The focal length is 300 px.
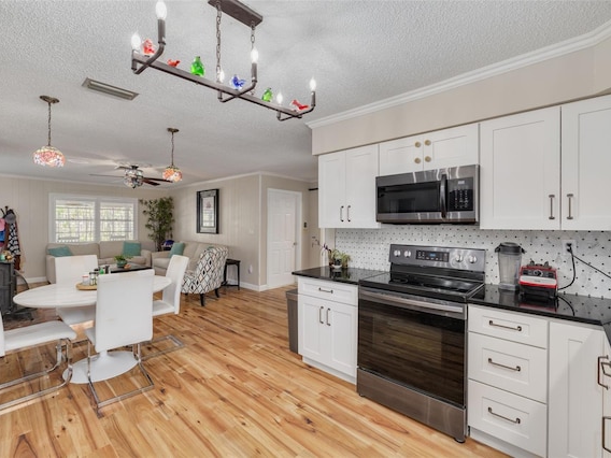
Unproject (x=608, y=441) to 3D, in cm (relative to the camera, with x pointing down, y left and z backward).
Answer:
(100, -142, -144)

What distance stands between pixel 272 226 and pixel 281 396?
424 centimetres

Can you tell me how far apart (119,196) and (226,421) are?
7722mm

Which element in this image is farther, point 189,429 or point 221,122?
point 221,122

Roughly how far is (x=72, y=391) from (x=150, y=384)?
0.58 meters

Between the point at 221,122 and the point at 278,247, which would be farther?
the point at 278,247

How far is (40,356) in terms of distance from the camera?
10.2 ft

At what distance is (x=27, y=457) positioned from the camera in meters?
1.78

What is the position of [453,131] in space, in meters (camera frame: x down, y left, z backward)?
(-0.74, -1.13, -2.33)

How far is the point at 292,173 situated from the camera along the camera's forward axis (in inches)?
253

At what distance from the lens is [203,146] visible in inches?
168

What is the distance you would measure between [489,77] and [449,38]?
58 centimetres

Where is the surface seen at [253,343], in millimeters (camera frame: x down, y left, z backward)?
(1325, 606, -3513)

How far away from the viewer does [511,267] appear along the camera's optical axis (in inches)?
86.1

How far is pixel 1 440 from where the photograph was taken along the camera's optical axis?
6.26 ft

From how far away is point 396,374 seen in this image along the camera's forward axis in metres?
2.21

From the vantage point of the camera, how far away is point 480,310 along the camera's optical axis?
189cm

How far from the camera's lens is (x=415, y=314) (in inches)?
81.7

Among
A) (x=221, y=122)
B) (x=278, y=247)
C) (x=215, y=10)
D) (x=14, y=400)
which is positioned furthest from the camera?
(x=278, y=247)

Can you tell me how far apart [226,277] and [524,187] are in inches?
229

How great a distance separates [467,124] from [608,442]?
1.97 metres

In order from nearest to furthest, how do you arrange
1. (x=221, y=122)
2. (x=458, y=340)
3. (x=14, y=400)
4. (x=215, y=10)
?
(x=215, y=10) → (x=458, y=340) → (x=14, y=400) → (x=221, y=122)

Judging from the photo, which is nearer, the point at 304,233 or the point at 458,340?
the point at 458,340
